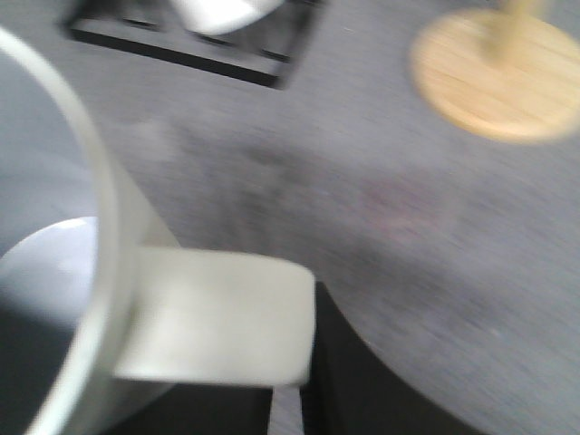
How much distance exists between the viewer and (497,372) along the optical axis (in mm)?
249

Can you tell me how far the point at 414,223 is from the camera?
0.302 metres

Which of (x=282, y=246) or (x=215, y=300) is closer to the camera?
(x=215, y=300)

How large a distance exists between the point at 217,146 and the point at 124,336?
0.961ft

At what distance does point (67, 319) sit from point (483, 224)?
253mm

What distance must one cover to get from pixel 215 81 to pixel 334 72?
10.5 cm

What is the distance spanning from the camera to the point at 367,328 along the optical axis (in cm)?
26.7

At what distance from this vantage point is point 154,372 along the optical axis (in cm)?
7.0

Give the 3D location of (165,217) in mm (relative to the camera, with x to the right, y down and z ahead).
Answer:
(-89, 7, 325)

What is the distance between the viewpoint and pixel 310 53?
1.320 ft

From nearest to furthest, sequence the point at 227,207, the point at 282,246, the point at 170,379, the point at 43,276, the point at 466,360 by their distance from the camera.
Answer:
the point at 170,379 → the point at 43,276 → the point at 466,360 → the point at 282,246 → the point at 227,207

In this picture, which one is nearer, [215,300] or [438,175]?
[215,300]

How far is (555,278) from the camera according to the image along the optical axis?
0.275 m

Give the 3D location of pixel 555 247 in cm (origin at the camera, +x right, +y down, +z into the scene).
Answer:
(17.0, 2.6, 28.5)

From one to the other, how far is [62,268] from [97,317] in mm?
98

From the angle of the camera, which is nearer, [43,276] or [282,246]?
[43,276]

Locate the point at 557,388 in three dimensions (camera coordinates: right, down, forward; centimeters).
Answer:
(14.6, 9.8, 24.2)

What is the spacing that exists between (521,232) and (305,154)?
15.7 cm

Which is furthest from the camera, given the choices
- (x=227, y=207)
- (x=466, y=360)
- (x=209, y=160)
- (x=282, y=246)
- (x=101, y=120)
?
(x=101, y=120)

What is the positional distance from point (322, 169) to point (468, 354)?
0.515 feet

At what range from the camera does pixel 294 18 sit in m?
0.419

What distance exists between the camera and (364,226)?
0.304 m

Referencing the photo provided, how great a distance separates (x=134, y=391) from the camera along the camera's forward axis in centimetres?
7.9
